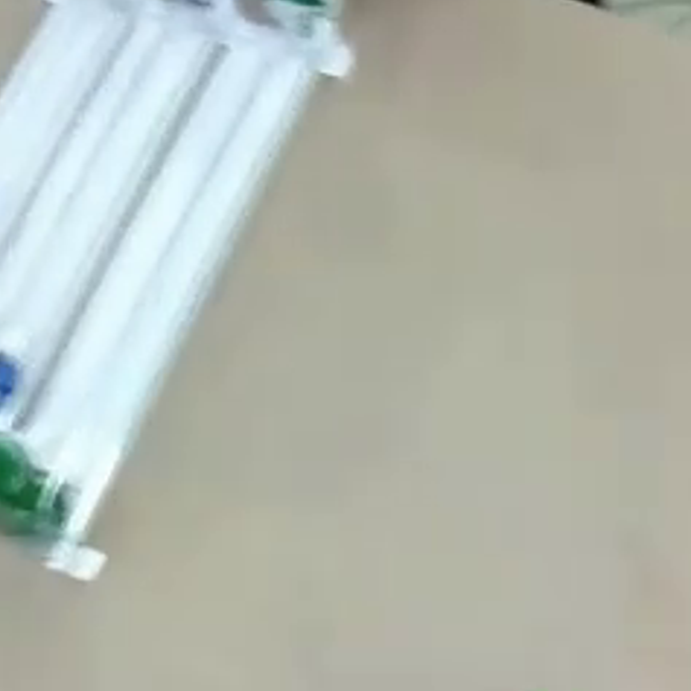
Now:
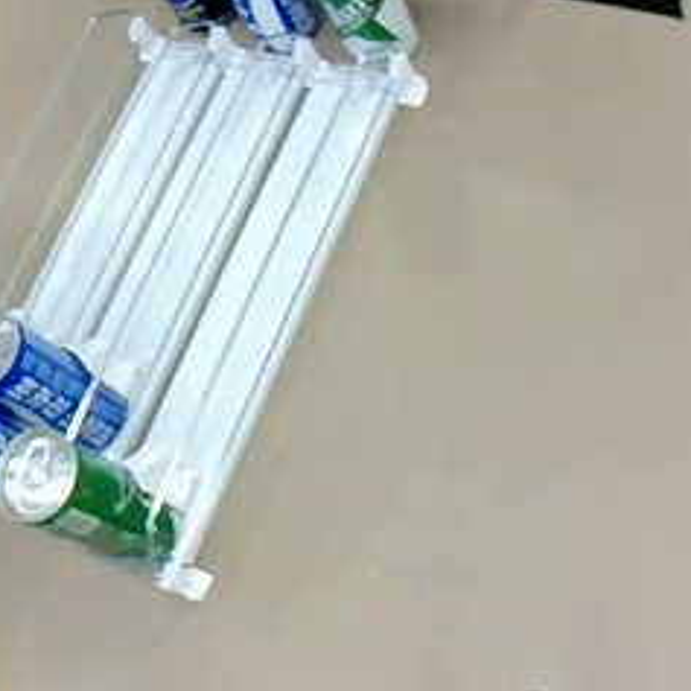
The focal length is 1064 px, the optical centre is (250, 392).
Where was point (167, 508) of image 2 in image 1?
[63, 486]
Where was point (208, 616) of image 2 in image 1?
[98, 598]
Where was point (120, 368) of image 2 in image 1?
[14, 331]
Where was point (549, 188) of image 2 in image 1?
[474, 176]
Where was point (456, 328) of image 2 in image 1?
[369, 314]
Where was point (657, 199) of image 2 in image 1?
[585, 198]
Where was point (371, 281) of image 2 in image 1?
[283, 258]
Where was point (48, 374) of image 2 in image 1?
out of view
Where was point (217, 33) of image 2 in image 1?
out of view
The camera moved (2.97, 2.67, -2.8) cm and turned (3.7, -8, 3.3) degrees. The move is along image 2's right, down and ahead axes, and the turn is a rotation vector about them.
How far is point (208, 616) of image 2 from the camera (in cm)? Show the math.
Match in image 1: (98, 598)
Lens distortion: small
Without the rotation = (98, 598) rotated by (-3.7, 8, -3.3) degrees = (261, 672)
Parallax in y = 672 - 616 = 56 px
Pixels from centre = 672 - 392 = 280 px
Depth = (focal length * move down - pixels from centre * move ahead) / parallax = (1064 * 2.67 - 280 * (-2.8)) / 56 = (2840.88 - (-784)) / 56 = 3624.88 / 56 = 64.7 cm
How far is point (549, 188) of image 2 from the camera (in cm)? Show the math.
Match in image 1: (474, 176)
Lens distortion: too large to triangulate
Estimated depth: about 64.7 cm
